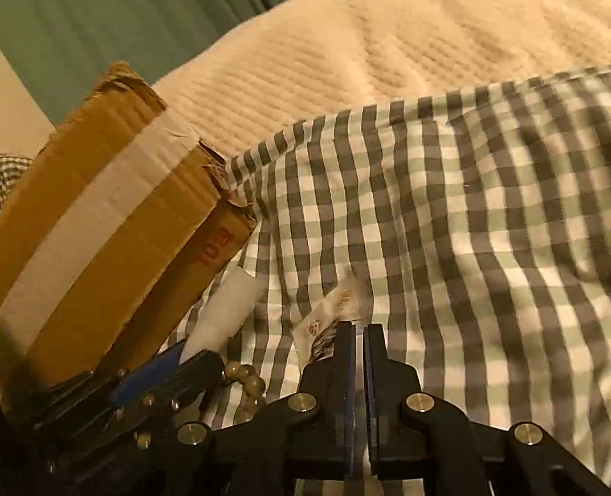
Operator: Camera-to-pixel [545, 283] range? [meters] Just the number.
Robot: 0.117
Operator: Camera-to-pixel [147, 97] range? [meters] Just the number.
Robot: 0.170
Operator: Camera-to-pixel [493, 442] range? [meters] Just the number.
Robot: 0.061
